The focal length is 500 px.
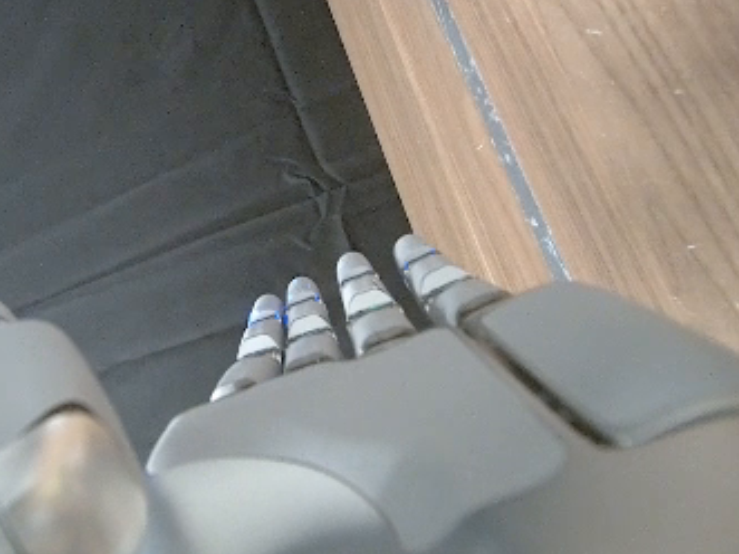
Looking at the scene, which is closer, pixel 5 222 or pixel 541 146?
pixel 541 146

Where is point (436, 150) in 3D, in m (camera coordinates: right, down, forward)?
(0.048, -0.094, 0.424)

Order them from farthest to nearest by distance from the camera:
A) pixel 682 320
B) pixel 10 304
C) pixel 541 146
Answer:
pixel 10 304 > pixel 541 146 > pixel 682 320

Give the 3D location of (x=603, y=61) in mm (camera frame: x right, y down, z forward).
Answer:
(85, -77, 220)

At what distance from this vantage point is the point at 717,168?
0.629ft

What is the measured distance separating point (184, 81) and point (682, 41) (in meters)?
0.534

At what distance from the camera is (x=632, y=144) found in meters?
0.222

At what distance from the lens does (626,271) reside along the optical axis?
9.97 inches

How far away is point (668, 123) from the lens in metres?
0.203

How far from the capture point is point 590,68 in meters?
0.228

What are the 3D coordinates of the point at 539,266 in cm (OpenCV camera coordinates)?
(9.1, -0.7, 32.6)

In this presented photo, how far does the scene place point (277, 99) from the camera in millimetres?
581

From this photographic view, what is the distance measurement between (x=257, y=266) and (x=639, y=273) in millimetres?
374

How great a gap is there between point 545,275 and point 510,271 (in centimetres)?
4.5

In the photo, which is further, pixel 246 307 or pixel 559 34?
pixel 246 307

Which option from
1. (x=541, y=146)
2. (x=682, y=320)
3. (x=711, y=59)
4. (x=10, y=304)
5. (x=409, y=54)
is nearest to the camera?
(x=711, y=59)

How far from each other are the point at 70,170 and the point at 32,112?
10.6 cm

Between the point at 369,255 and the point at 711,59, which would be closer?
the point at 711,59

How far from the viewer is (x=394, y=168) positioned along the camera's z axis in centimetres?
56.2

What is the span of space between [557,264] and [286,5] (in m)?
0.473

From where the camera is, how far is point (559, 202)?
0.285 meters

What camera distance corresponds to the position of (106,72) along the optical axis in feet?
1.889

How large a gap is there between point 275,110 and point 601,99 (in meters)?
0.419
